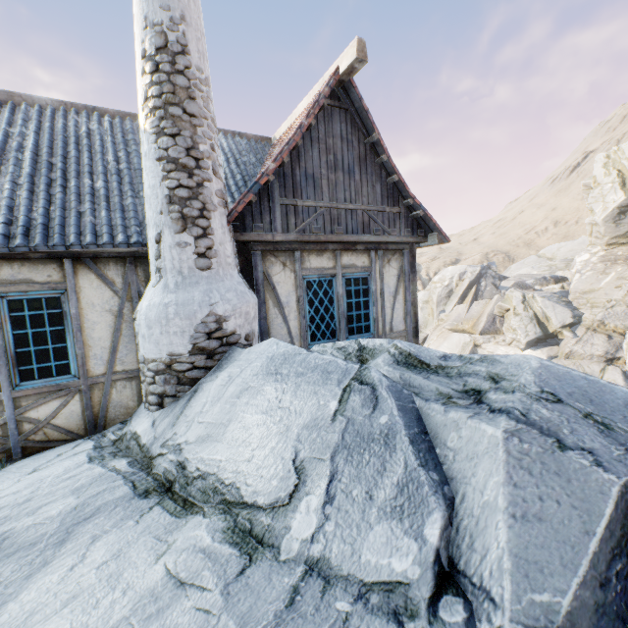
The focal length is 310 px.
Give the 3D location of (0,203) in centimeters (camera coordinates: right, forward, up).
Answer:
(-428, 429, 151)

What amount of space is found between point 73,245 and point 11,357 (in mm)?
1767

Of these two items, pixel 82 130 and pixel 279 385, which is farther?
pixel 82 130

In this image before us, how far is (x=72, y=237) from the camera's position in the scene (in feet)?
13.9

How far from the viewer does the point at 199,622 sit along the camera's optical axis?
174 centimetres

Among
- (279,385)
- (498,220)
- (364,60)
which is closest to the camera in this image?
(279,385)

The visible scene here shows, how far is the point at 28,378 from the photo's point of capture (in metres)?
4.41

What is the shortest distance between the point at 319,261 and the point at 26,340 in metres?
4.58

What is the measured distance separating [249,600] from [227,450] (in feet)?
3.88

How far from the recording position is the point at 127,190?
5262mm

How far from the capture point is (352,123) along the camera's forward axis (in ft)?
19.4

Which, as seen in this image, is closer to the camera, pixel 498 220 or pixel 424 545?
pixel 424 545

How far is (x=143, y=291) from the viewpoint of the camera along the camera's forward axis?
199 inches

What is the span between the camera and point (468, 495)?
1.93m

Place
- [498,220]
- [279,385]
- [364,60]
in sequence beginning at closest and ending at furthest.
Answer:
[279,385] → [364,60] → [498,220]

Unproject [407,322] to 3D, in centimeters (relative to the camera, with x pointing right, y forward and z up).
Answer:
(209, 701, -19)

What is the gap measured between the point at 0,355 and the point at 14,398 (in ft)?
2.06

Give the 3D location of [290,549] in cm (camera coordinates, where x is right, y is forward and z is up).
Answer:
(-15, 207, -156)

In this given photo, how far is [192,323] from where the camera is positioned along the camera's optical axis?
13.1ft

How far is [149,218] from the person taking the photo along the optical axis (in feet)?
14.0

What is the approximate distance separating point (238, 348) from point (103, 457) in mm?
2025

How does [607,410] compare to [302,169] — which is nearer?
[607,410]

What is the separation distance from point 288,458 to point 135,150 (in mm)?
6299
